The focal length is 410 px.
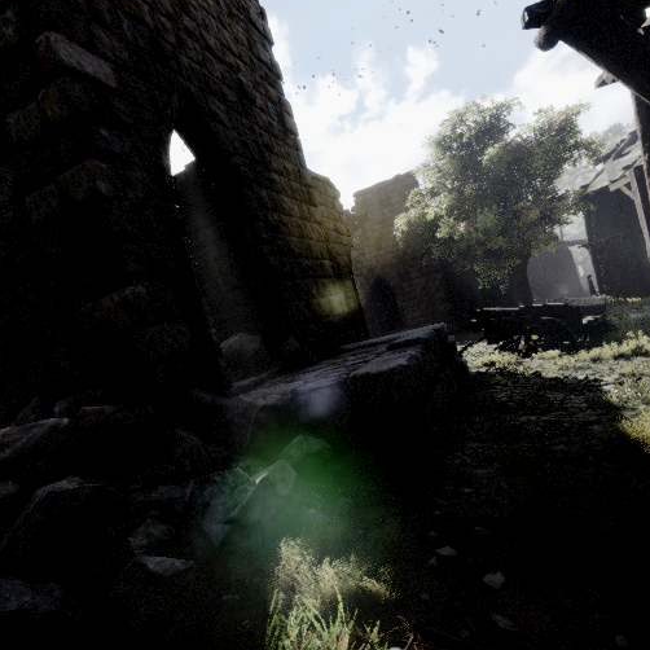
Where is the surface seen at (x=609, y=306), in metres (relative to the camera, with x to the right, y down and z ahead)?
(13.96, -0.92, 20.22)

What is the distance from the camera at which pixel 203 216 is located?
10310 millimetres

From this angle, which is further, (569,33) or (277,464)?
(569,33)

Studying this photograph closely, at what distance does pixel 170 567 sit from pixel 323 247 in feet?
26.7

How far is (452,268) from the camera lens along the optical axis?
2751 cm

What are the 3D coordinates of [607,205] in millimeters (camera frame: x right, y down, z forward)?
(16018, -6769, 23526)

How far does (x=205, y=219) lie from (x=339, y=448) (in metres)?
7.98

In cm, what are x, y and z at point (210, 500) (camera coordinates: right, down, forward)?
(-69, 105, 246)

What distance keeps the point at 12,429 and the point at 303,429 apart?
2323 mm

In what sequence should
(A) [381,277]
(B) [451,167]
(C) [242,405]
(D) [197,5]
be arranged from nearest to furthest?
(C) [242,405], (D) [197,5], (B) [451,167], (A) [381,277]

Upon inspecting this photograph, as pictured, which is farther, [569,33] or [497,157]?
[497,157]

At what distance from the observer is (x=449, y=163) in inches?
791

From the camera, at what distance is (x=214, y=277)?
1042 centimetres

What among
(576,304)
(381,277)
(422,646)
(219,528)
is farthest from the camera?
(381,277)

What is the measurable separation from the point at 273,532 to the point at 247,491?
351 mm

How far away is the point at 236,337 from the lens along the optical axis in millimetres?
6543

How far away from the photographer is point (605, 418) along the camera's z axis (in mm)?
4511

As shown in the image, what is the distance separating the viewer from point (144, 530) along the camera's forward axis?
8.15ft

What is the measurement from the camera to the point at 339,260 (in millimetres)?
13780

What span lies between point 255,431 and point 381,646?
7.44 ft

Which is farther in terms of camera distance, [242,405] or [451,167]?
[451,167]

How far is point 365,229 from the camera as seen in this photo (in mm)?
27853

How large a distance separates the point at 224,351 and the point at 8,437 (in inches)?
154
